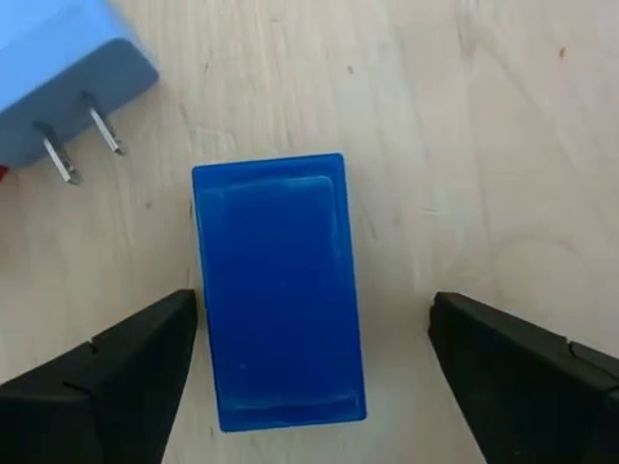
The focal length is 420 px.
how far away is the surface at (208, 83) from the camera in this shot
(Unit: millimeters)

89 millimeters.

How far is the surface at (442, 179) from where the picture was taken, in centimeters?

9.6 centimeters.

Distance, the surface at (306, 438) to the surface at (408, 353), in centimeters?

3.2 centimeters.

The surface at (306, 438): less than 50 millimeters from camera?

No.

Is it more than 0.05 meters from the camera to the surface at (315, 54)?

Yes.

